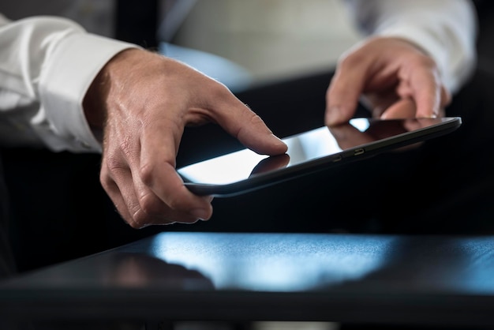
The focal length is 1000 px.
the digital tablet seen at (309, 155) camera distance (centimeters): 75
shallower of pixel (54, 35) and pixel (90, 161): pixel (54, 35)
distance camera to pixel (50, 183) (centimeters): 106
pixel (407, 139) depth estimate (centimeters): 76
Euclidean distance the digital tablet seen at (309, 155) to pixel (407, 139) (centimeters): 8
